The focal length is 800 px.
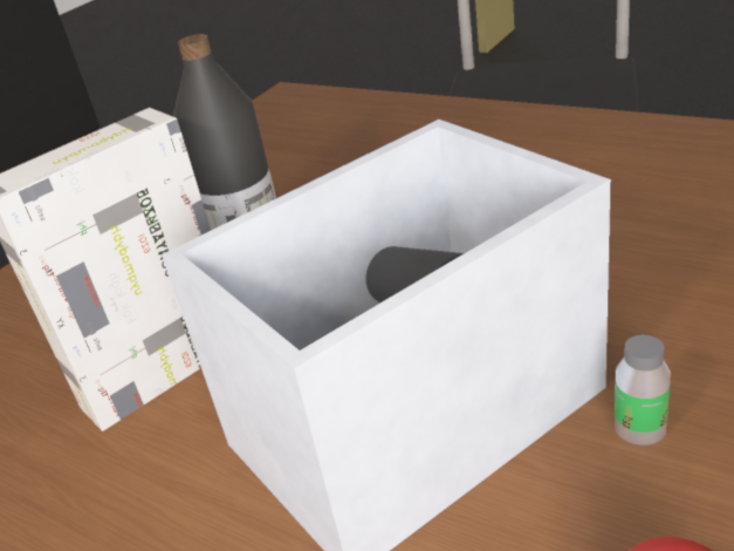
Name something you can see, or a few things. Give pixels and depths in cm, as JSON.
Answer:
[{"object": "box", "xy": [105, 257], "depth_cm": 74.5}, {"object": "bottle", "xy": [642, 392], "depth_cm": 66.1}]

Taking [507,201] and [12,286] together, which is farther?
[12,286]

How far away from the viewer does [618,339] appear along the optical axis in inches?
31.84

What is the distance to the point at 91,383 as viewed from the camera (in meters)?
0.78

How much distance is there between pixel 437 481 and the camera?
25.49 inches

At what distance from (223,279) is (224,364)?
0.08 meters

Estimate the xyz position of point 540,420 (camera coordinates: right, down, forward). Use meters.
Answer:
(0.151, 0.127, 0.708)

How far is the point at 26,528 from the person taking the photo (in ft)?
2.35

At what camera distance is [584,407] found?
740 mm

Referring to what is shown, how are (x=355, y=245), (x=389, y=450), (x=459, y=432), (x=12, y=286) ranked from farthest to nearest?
(x=12, y=286), (x=355, y=245), (x=459, y=432), (x=389, y=450)

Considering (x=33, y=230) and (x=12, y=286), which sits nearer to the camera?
(x=33, y=230)

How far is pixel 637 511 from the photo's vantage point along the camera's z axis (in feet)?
2.10

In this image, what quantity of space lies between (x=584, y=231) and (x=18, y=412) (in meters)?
0.62

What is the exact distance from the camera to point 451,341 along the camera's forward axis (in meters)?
0.59

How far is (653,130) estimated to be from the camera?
3.796 ft

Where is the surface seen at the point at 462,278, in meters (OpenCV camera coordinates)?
(0.068, 0.002, 0.570)

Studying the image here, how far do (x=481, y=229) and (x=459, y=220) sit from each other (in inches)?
1.25

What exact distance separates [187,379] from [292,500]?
0.24 meters
